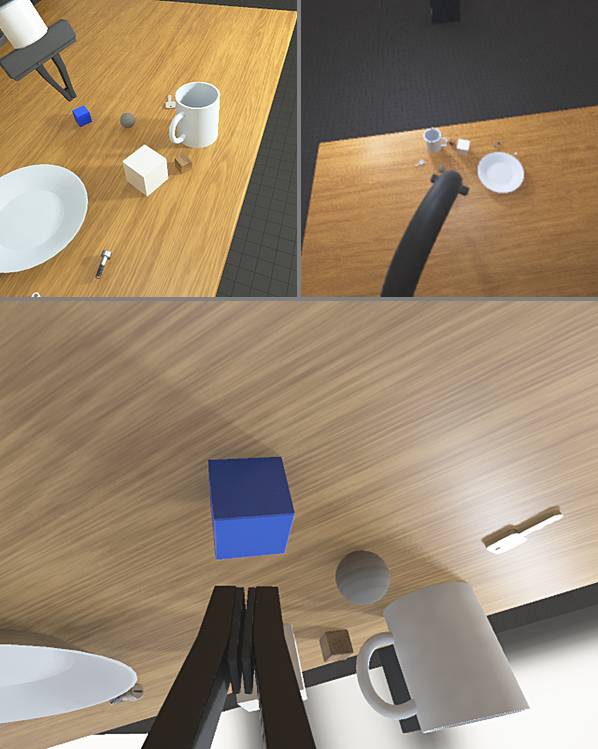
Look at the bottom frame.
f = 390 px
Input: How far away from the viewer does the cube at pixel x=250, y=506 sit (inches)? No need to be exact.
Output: 5 inches
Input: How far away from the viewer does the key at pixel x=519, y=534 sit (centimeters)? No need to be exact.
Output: 25 centimeters
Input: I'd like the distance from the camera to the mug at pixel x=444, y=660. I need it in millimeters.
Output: 280 millimeters
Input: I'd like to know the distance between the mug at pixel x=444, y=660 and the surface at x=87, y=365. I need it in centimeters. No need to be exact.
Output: 28 centimeters
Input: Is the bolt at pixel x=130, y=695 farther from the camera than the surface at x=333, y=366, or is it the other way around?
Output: the bolt at pixel x=130, y=695
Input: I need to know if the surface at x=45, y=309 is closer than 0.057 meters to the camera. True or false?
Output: false
